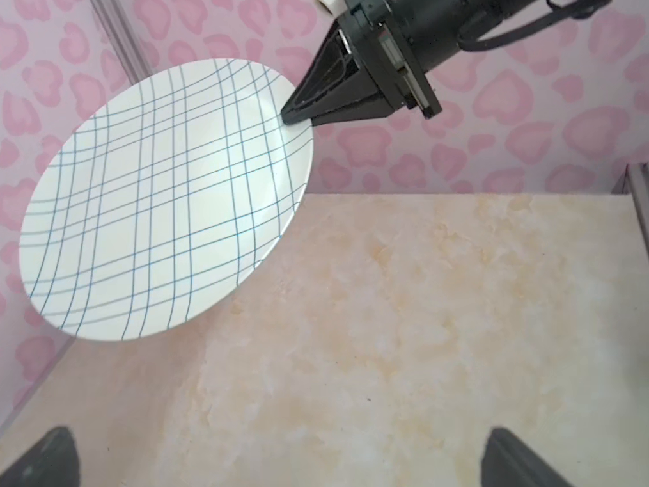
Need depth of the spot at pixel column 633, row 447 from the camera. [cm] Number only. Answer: 39.2
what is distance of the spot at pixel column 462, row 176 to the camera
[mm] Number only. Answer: 702
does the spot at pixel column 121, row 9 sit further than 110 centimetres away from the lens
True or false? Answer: False
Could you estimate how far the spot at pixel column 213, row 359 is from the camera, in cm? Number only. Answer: 53.7
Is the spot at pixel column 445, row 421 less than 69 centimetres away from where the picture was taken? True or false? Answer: True
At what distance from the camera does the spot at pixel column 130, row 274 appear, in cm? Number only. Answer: 28.4
